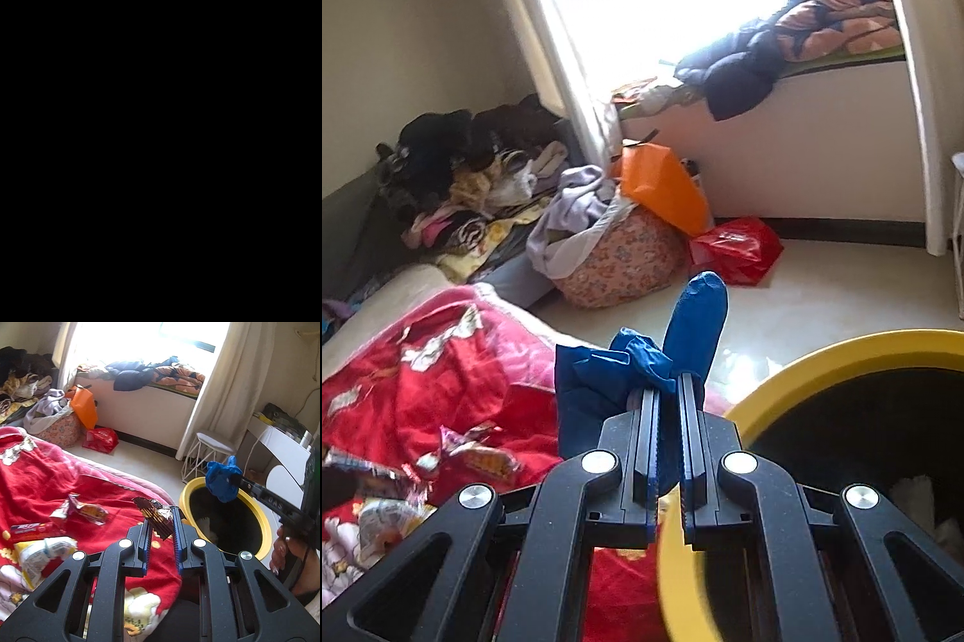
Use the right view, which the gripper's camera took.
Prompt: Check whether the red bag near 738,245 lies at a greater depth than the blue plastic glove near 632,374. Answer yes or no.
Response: yes

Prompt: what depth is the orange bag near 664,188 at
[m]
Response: 1.441 m

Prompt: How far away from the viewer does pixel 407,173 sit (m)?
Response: 1.505 m

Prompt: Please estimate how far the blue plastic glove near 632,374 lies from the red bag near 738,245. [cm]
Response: 135.4 cm

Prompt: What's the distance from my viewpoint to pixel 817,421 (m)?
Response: 0.254 m

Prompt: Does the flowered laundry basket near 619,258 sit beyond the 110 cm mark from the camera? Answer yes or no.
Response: yes

